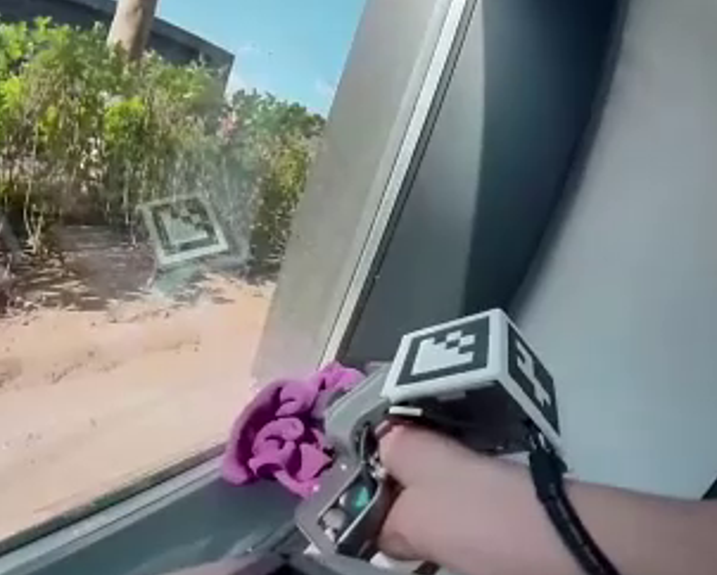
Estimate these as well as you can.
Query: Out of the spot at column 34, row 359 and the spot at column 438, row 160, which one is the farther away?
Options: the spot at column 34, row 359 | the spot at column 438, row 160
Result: the spot at column 34, row 359
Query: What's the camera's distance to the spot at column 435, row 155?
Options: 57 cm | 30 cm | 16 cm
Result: 30 cm
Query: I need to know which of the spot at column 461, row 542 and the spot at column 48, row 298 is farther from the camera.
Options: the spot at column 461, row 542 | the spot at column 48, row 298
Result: the spot at column 48, row 298
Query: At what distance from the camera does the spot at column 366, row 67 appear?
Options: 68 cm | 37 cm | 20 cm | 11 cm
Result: 37 cm
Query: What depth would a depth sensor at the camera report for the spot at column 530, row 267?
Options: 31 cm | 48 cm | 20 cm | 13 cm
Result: 31 cm
